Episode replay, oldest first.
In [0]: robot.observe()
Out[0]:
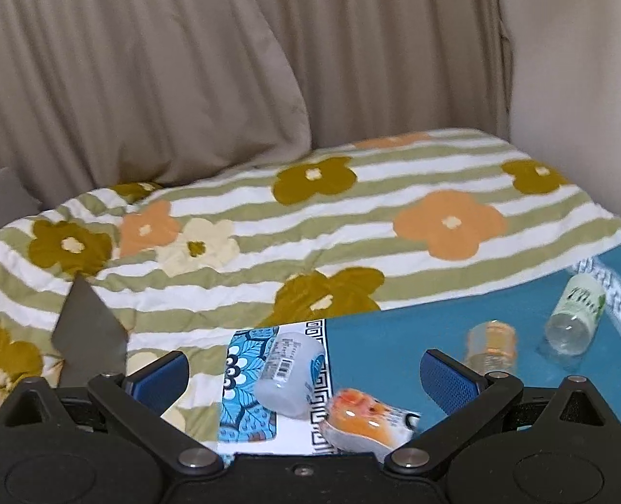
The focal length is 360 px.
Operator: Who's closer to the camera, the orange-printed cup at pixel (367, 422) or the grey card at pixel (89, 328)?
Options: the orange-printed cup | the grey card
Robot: the orange-printed cup
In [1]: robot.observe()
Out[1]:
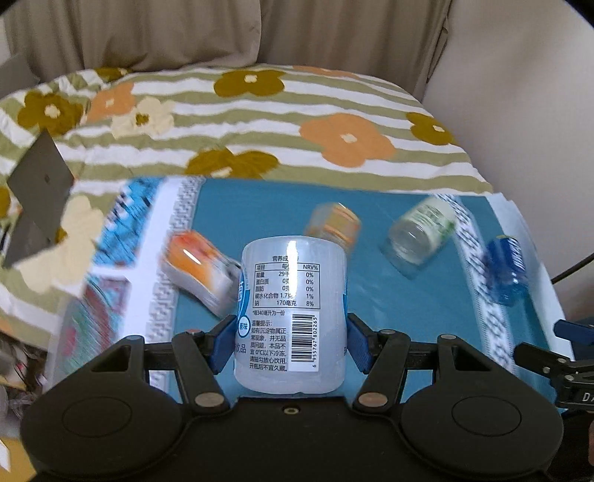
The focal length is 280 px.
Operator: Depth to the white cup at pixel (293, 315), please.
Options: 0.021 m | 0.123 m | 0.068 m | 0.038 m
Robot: 0.123 m
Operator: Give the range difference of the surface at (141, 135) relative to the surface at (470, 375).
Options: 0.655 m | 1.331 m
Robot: 0.655 m
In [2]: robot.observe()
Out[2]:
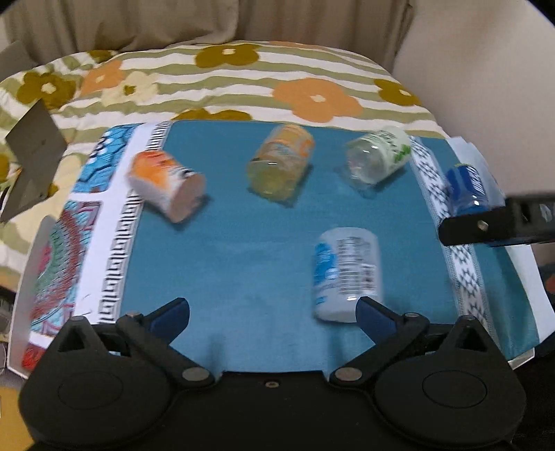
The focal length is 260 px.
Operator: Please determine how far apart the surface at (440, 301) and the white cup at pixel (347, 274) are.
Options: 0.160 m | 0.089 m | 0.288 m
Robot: 0.160 m
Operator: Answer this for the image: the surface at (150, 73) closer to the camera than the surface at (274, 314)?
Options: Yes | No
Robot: No
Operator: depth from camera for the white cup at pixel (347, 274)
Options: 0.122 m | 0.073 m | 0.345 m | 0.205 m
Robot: 0.205 m
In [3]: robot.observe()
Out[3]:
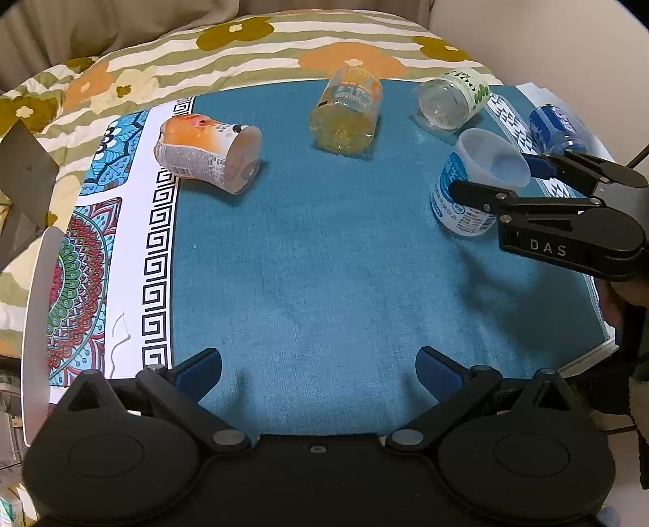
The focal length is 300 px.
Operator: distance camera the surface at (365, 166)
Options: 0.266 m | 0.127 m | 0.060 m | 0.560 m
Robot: 0.266 m
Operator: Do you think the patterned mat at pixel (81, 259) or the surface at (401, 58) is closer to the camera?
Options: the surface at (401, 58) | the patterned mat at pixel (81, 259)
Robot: the patterned mat at pixel (81, 259)
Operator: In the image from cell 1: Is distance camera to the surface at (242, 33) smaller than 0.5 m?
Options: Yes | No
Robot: No
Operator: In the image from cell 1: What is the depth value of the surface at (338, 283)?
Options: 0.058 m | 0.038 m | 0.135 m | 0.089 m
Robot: 0.135 m
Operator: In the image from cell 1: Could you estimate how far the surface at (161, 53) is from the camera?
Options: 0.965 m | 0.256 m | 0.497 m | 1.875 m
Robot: 0.965 m
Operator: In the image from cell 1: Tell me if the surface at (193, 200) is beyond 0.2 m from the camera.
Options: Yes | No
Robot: Yes
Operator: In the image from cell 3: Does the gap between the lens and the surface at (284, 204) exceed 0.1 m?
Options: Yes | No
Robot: Yes
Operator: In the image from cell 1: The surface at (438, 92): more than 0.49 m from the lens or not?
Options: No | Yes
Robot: Yes
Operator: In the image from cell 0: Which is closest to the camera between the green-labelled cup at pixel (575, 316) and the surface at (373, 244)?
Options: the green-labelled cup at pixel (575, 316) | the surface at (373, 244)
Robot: the green-labelled cup at pixel (575, 316)
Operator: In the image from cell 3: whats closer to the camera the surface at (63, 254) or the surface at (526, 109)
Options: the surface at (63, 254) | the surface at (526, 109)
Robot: the surface at (63, 254)
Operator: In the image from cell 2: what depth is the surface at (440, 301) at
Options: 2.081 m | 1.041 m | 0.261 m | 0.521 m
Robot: 0.261 m
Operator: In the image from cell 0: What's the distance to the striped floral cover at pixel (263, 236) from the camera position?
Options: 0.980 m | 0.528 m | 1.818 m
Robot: 0.980 m
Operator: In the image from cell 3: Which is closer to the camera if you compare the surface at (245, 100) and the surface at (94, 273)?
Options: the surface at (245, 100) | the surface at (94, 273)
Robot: the surface at (94, 273)
